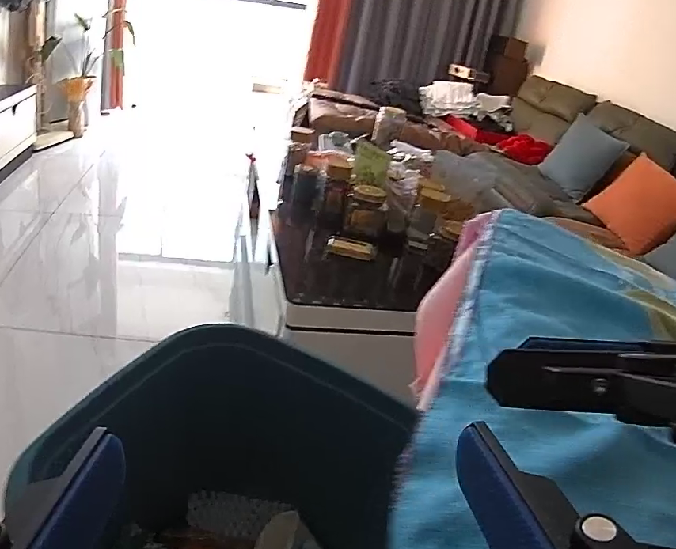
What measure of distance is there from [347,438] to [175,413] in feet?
0.353

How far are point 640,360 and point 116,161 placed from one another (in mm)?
2838

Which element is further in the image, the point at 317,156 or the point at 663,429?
the point at 317,156

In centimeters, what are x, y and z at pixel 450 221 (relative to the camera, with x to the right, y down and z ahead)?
(26.9, -12.8, 114.4)

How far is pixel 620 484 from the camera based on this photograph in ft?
0.576

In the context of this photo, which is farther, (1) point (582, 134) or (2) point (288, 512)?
(1) point (582, 134)

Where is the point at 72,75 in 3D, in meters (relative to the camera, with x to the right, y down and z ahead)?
(-1.797, -1.417, 2.817)

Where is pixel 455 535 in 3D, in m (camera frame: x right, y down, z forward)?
(0.044, 0.093, 0.154)

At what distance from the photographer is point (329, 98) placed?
9.746 ft

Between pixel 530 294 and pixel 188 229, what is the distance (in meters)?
1.836

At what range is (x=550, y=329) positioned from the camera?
0.923 ft

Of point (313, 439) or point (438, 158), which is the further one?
point (438, 158)

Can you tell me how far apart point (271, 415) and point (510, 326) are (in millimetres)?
159

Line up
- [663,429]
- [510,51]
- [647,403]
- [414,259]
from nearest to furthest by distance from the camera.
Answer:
[647,403]
[663,429]
[414,259]
[510,51]

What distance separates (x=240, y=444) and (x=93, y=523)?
0.240 meters

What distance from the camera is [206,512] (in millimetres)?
310

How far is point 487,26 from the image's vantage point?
3.800 meters

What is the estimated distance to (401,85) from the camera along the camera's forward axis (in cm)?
318.4

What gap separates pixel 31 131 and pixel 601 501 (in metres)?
3.054

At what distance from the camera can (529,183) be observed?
2.146 meters

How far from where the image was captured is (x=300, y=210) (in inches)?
50.43

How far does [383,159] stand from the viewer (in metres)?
1.237

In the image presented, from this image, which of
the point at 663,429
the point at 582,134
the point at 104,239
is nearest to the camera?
the point at 663,429
